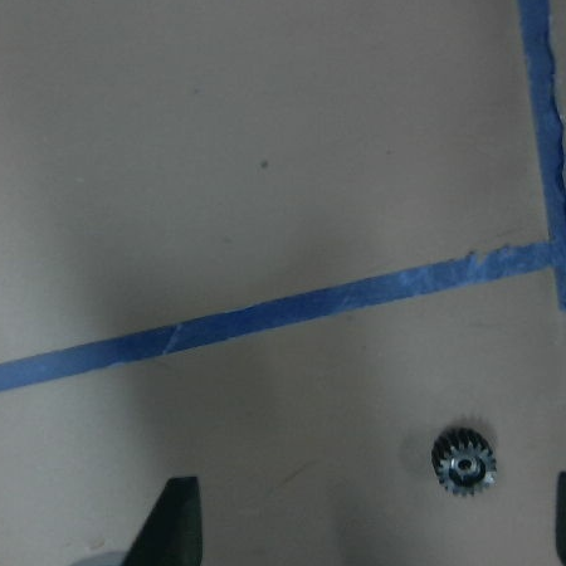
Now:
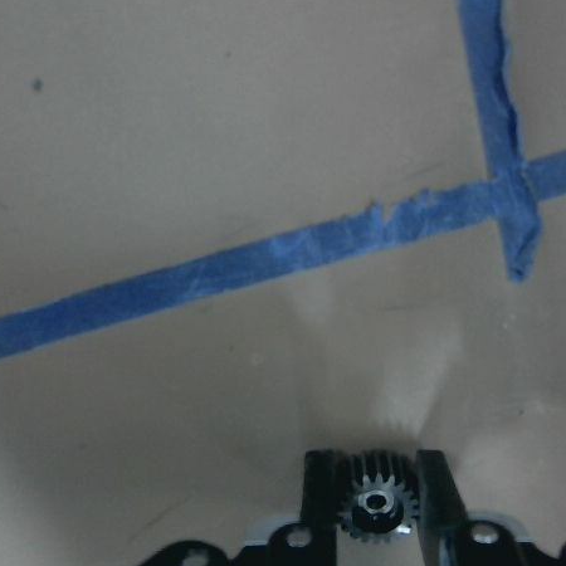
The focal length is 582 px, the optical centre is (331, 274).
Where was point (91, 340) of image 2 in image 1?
[269, 335]
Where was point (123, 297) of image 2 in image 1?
[296, 307]
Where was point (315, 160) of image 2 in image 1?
[435, 222]
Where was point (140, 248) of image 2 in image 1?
[312, 273]
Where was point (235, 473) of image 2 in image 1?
[355, 441]
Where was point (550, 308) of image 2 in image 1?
out of view
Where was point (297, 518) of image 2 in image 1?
on the gripper
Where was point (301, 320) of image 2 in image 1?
[415, 330]
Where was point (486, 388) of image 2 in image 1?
[539, 387]
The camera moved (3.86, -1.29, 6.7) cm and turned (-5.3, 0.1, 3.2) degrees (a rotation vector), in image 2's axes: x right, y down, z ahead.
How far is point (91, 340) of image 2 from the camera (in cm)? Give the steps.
In image 1: (269, 335)
Lens distortion: small
Without the rotation = (269, 335) rotated by (5.3, -0.1, -3.2) degrees = (270, 284)
Shift in x = 270 - 91 = 179 px
Pixels from centre = 270 - 331 = -61 px
Depth = (focal length × move right - pixels from centre × move ahead) / shift = (582 × 3.86 - (-61) × 6.7) / 179 = (2246.52 - (-408.7)) / 179 = 2655.22 / 179 = 14.8 cm
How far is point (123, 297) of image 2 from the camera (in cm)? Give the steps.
In image 1: (296, 307)
Lens distortion: small
Without the rotation = (296, 307) rotated by (5.3, -0.1, -3.2) degrees = (295, 255)
Shift in x = 295 - 123 = 172 px
Pixels from centre = 295 - 331 = -36 px
Depth = (focal length × move right - pixels from centre × move ahead) / shift = (582 × 3.86 - (-36) × 6.7) / 172 = (2246.52 - (-241.2)) / 172 = 2487.72 / 172 = 14.5 cm
